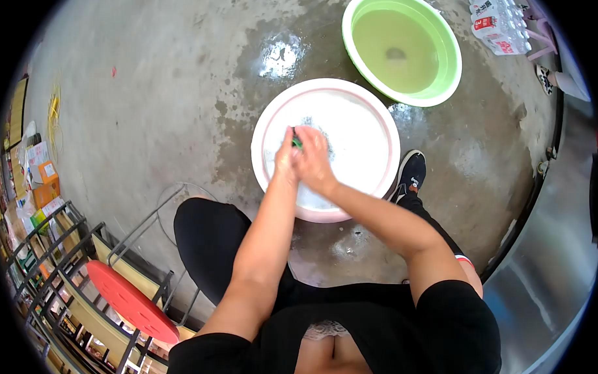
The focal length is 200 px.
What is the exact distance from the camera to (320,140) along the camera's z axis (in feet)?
1.301

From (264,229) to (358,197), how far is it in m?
0.182

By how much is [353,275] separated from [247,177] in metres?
0.597

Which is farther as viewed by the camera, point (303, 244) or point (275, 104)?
point (303, 244)

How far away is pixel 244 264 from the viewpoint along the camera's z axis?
0.325 m

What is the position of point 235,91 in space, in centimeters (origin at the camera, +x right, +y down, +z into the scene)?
(-18.7, -28.3, 52.1)

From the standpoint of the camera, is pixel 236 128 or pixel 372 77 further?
pixel 236 128

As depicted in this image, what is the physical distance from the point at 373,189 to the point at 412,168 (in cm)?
17.5

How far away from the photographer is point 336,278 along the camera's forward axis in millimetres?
796

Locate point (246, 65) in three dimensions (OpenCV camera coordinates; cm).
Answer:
(-15.3, -35.6, 49.4)

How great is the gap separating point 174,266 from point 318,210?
0.831 metres

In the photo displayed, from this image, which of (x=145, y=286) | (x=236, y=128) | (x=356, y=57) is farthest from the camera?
(x=145, y=286)

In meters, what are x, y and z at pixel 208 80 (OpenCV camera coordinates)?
(-0.274, -0.327, 0.502)

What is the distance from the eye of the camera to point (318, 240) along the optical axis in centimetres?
70.6

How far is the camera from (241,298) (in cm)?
26.8

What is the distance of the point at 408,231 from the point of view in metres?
0.297

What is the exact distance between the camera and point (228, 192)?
64.5 centimetres

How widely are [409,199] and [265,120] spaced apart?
0.434 meters

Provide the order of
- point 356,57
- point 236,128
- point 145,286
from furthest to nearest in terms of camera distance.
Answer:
point 145,286 → point 236,128 → point 356,57

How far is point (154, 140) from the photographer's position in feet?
1.894

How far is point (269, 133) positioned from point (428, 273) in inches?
17.64

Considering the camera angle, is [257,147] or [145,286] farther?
[145,286]

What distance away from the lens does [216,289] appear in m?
0.397
